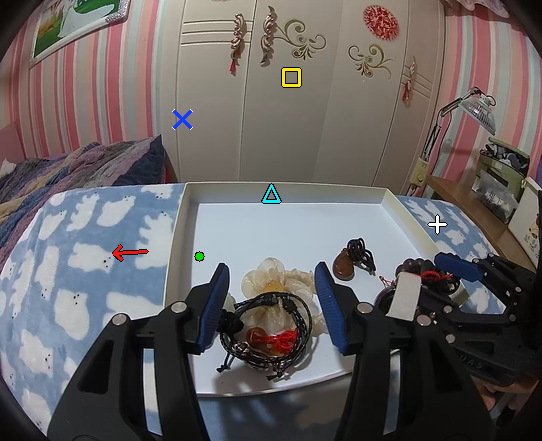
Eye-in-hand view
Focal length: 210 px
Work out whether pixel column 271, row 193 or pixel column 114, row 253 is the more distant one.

Pixel column 271, row 193.

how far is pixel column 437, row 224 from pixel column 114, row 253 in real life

53.5cm.

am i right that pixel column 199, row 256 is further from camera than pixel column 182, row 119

No.

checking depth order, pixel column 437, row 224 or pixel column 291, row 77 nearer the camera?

Pixel column 437, row 224.

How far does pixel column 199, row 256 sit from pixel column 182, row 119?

85.9cm.

